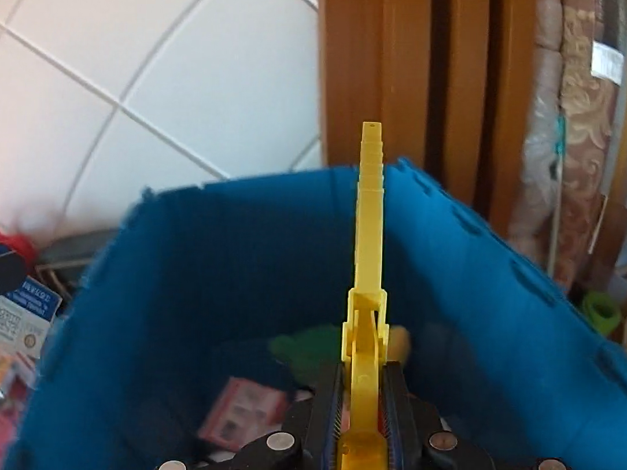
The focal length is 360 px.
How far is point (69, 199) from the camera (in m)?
0.679
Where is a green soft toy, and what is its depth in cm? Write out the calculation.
Pixel: (305, 347)
Edge pixels: (287, 366), (332, 324)
Apparent size = sqrt((332 - 287)**2 + (366 - 324)**2) = 62 px
Actual size ~ 10.2 cm
Distance = focal length * actual size / apparent size = 360 * 10.2 / 62 = 59.2 cm
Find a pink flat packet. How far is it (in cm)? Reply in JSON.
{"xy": [244, 413], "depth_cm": 49.3}
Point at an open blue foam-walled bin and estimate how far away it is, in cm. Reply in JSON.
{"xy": [265, 289], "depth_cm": 62.7}
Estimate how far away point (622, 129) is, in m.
0.921
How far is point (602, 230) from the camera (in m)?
1.167
